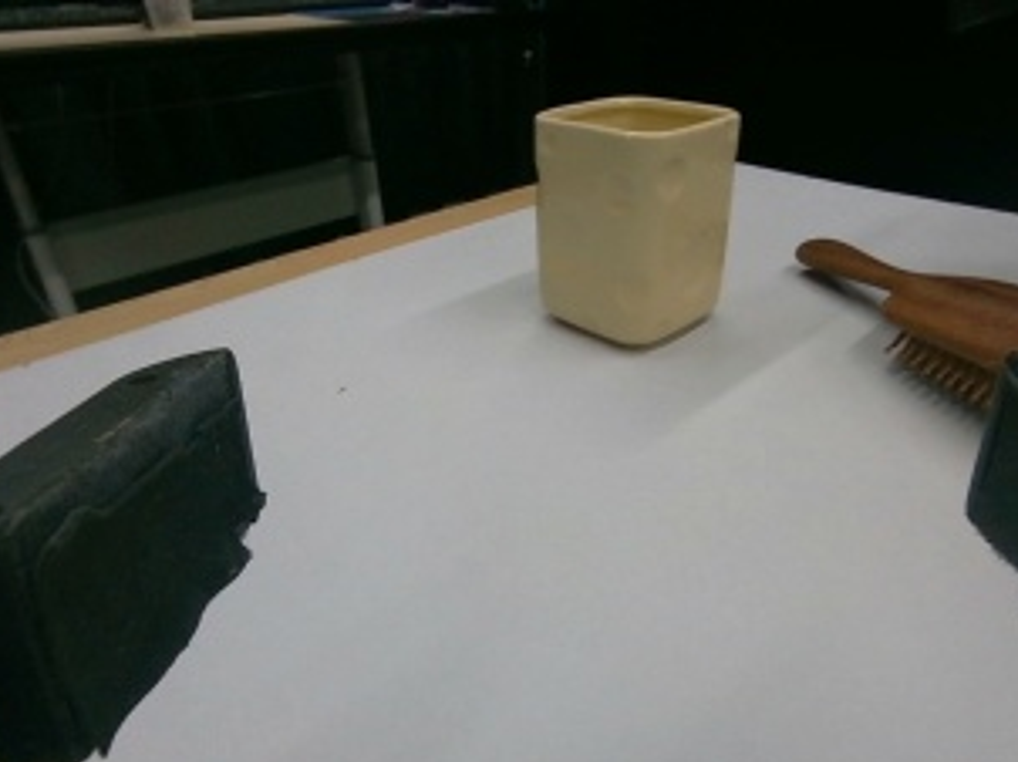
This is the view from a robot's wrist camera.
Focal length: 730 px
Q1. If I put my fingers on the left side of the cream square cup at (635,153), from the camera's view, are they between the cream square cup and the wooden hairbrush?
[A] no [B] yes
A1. [A]

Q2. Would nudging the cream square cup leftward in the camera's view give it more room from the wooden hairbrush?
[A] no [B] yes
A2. [B]

